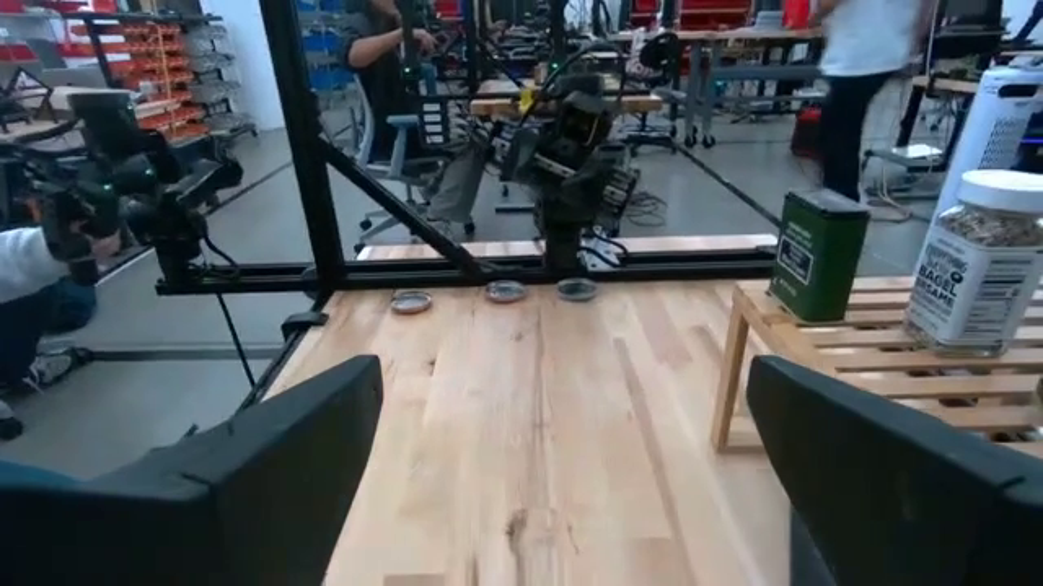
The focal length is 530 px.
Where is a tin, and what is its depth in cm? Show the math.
Pixel: (818, 253)
Edge pixels: (804, 321), (830, 190)
Size in the image = sqrt((830 - 804)**2 + (321 - 190)**2) = 134 px
True size ~ 9.0 cm
Distance = focal length * true size / size in the image = 530 * 9.0 / 134 = 35.6 cm
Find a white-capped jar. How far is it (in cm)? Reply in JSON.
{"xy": [986, 259], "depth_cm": 29.2}
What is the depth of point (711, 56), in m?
4.401
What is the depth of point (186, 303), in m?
2.437
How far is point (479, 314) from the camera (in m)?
0.738
